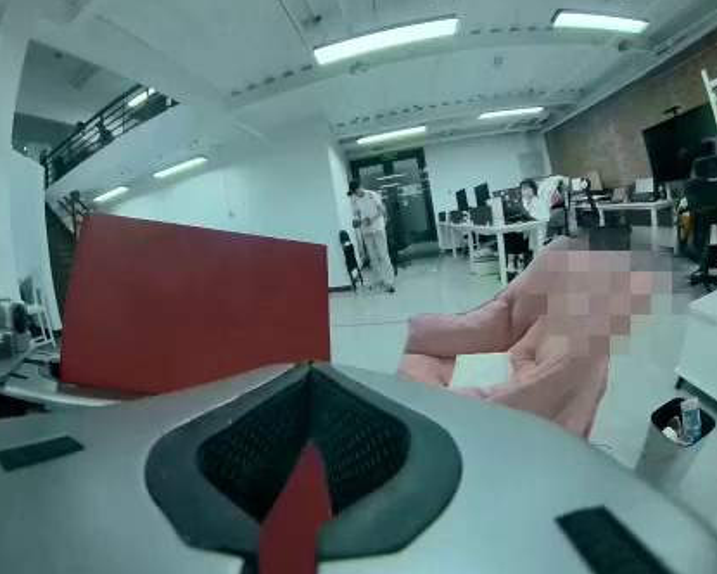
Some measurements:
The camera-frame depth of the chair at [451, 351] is 100 cm.
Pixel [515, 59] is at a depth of 244 cm.
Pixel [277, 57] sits 191 cm from the camera.
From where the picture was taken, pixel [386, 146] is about 466 cm away.
